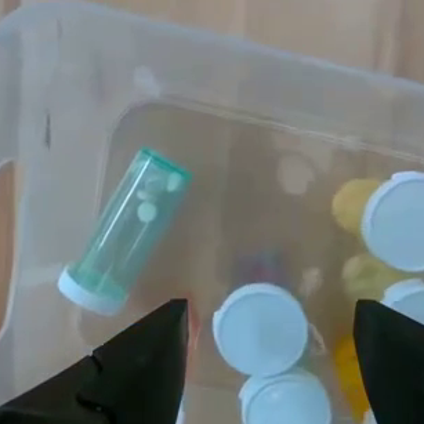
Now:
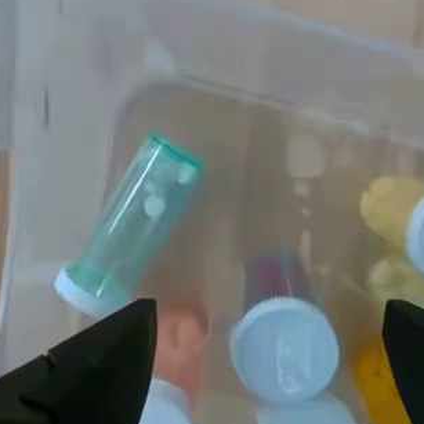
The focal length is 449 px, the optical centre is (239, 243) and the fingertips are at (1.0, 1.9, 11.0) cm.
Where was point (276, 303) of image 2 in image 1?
[253, 287]
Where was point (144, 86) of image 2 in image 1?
[135, 105]
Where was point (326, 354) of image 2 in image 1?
[297, 331]
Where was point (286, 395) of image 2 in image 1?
[263, 369]
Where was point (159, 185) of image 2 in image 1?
[150, 193]
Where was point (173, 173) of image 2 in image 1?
[162, 182]
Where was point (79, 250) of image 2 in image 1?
[79, 253]
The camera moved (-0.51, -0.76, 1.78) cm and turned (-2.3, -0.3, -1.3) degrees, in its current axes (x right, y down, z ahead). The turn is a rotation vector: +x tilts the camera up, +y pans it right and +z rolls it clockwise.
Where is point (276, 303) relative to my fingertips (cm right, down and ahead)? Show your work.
In image 1: (253, 287)
Lens distortion: small
Without the rotation = (253, 287) rotated by (2.3, 0.3, 1.3) degrees = (255, 269)
Parallax in y = 269 − 303 = -34 px
Pixels from centre = 269 − 243 = 26 px
Depth = (focal length × move down − pixels from centre × move ahead) ÷ parallax = (449 × (-0.76) − 26 × 1.78) ÷ (-34) = (-341.24 − 46.28) ÷ (-34) = -387.52 ÷ (-34) = 11.4 cm
Right of the camera = (x − centre x) × depth ÷ focal length = (276 − 239) × 11.4 ÷ 449 = 0.9 cm
Down from the camera = (y − centre y) × depth ÷ focal length = (303 − 243) × 11.4 ÷ 449 = 1.5 cm
Offset = (right, down, depth) − fingertips = (0.9, 1.5, 11.4) − (1.0, 1.9, 11.0) = (-0.1, -0.4, 0.4) cm
If I closed now, would that point be between the fingertips? maybe
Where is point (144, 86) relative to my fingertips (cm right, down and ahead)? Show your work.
In image 1: (135, 105)
Lens distortion: small
Without the rotation = (135, 105) rotated by (2.3, 0.3, 1.3) degrees = (139, 83)
Parallax in x = 139 − 144 = -5 px, too small to triangulate
Depth ≈ 15.9 cm
Right of the camera = (x − centre x) × depth ÷ focal length = (144 − 239) × 15.9 ÷ 449 = -3.4 cm
Down from the camera = (y − centre y) × depth ÷ focal length = (86 − 243) × 15.9 ÷ 449 = -5.6 cm
Offset = (right, down, depth) − fingertips = (-3.4, -5.6, 15.9) − (1.0, 1.9, 11.0) = (-4.4, -7.5, 4.9) cm
If I closed now, would that point be between the fingertips? no
